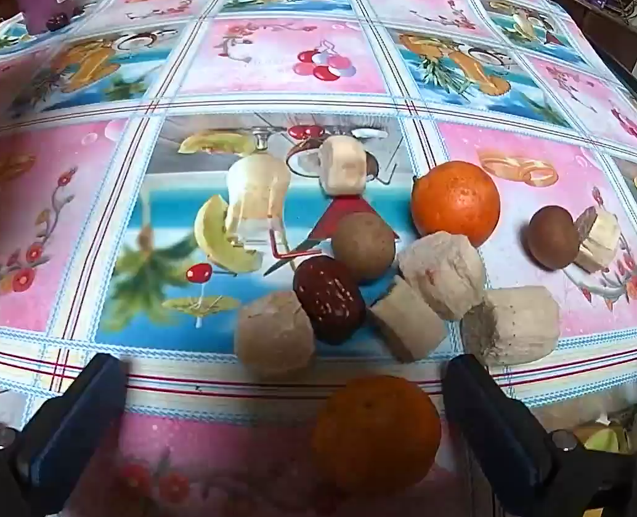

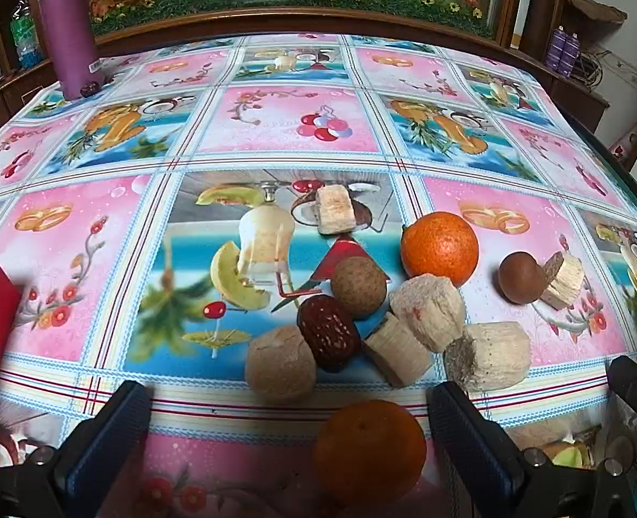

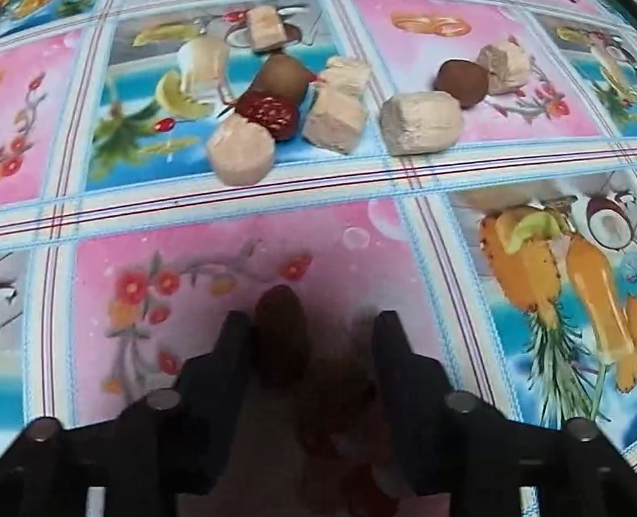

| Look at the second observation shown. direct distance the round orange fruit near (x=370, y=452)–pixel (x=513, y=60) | 1470 mm |
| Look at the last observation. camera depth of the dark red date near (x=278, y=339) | 123 mm |
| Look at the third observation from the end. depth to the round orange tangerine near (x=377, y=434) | 81 mm |
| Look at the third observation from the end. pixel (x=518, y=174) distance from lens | 174 mm |
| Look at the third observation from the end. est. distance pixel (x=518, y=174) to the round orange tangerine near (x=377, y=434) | 154 mm |
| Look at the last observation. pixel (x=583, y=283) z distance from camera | 146 mm |
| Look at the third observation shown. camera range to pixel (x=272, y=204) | 149 mm |
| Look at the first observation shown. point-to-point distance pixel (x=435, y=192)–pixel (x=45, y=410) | 131 mm |
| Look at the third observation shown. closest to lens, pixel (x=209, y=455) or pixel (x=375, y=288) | Pixel (x=209, y=455) |
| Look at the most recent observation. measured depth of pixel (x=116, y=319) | 124 mm |
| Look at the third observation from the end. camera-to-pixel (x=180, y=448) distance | 94 mm |
